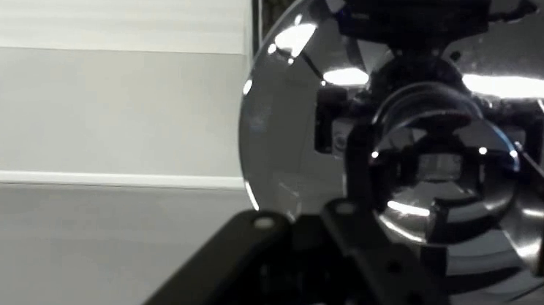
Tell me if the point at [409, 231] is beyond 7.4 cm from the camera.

Yes

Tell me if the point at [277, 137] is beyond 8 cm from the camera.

Yes

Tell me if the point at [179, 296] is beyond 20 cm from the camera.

No

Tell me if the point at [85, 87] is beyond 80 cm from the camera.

No

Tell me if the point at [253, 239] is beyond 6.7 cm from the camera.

Yes

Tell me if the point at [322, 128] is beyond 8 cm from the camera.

Yes

